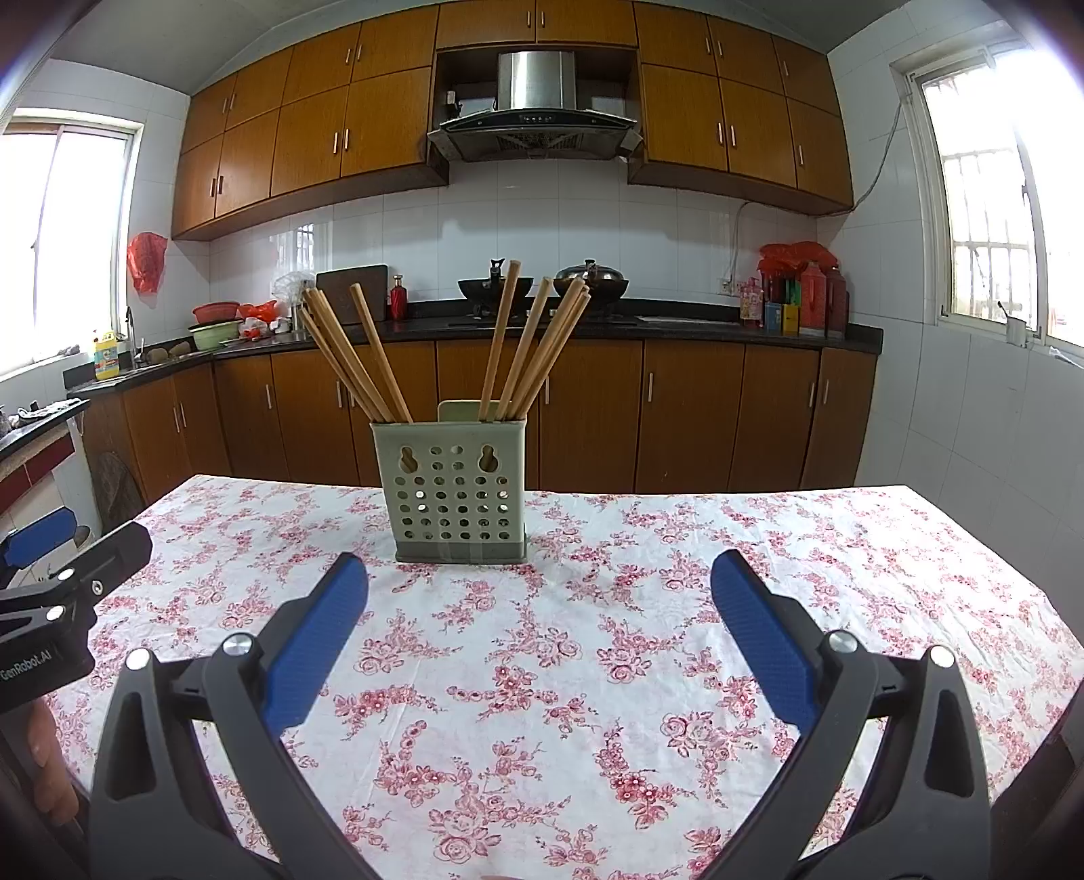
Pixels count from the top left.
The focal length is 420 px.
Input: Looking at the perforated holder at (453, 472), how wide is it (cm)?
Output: 13cm
